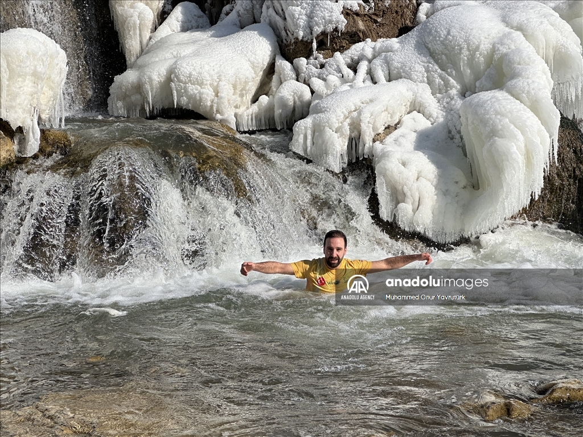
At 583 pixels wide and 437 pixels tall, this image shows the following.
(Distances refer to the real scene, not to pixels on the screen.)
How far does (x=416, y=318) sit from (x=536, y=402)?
1672 mm

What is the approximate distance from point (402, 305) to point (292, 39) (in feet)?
18.1

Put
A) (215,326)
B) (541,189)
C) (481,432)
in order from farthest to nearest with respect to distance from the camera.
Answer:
(541,189), (215,326), (481,432)

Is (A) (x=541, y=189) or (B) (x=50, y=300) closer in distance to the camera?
(B) (x=50, y=300)

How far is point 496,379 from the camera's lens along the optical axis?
3520 mm

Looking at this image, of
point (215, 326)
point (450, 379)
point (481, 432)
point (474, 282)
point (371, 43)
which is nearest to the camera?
point (481, 432)

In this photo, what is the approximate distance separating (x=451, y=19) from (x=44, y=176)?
5.59m

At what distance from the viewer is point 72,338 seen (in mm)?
4293

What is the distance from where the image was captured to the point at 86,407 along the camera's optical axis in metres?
3.08

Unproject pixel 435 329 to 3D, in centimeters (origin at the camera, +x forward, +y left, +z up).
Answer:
(457, -103, -80)

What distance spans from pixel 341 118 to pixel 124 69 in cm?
466

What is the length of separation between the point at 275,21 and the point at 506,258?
514 centimetres

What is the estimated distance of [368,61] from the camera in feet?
29.6

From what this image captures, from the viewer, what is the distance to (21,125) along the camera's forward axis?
21.9 ft

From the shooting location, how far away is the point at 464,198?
7.41 m

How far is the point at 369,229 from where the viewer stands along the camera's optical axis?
761 centimetres

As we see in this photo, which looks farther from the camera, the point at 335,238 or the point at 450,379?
the point at 335,238

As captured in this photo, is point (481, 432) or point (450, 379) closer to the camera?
point (481, 432)

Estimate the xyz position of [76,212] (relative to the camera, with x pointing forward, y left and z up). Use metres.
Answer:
(6.50, 2.20, 0.06)

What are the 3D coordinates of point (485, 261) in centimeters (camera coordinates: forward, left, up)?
(696, -212, -47)

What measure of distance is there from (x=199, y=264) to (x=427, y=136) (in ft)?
11.2

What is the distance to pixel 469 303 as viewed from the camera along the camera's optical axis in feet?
17.7

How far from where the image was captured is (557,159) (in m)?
7.82
